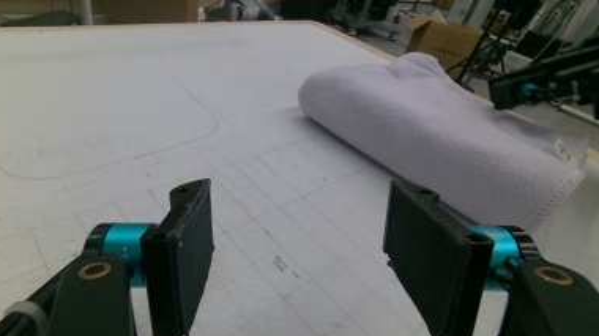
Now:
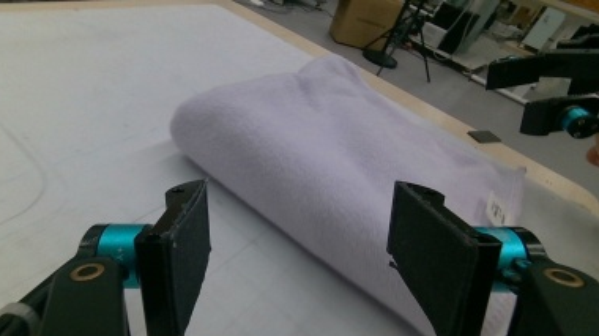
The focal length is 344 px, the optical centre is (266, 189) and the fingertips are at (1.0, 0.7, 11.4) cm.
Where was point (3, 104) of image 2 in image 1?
[182, 79]
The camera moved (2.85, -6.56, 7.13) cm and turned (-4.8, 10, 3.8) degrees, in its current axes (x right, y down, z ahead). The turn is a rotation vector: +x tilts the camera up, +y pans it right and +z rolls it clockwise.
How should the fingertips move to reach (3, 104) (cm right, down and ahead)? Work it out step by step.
Match in image 1: (182, 79)
Lens distortion: small
Corrected for the turn = (182, 79) rotated by (4.8, -10, -3.8) degrees = (102, 46)
Disparity in x = 102 - 3 = 99 px
Pixels from centre = 102 - 266 = -164 px
Depth = (focal length * move right - pixels from centre * move ahead) / disparity = (344 * 2.85 - (-164) * 7.13) / 99 = (980.4 - (-1169.32)) / 99 = 2149.72 / 99 = 21.7 cm
Right of the camera ~ -16.8 cm
Down from the camera ~ -5.4 cm
From the fingertips = (right, down, depth) - fingertips = (-16.8, -5.4, 21.7) - (1.0, 0.7, 11.4) = (-17.8, -6.1, 10.3) cm
If I closed now, would that point be between the fingertips? no
